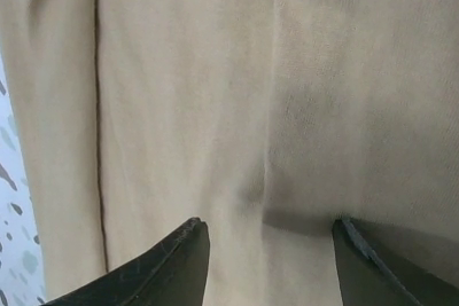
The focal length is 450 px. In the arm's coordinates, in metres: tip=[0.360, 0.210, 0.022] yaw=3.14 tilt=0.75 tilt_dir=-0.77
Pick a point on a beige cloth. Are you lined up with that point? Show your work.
Beige cloth: at (280, 63)
Going straight down, the gripper lands at: (282, 220)
Gap right in the image ≈ -0.002 m
Gap up in the image ≈ 0.052 m
Image right, in the arm's axes = (cos(yaw), sin(yaw)) = (cos(3.14), sin(3.14)) = (-1.000, 0.002)
Image up, in the arm's axes = (-sin(yaw), cos(yaw)) = (-0.002, -1.000)
Move = gap right × image right + gap up × image up = -0.002 × (-1.000, 0.002) + 0.052 × (-0.002, -1.000) = (0.002, -0.052) m
New position = tip + move = (0.360, 0.210) + (0.002, -0.052) = (0.362, 0.158) m
Length of the move = √(0.002² + (-0.052)²) = 0.052 m
Lined up (within 0.02 m)? 0.052 ≥ 0.02, so no
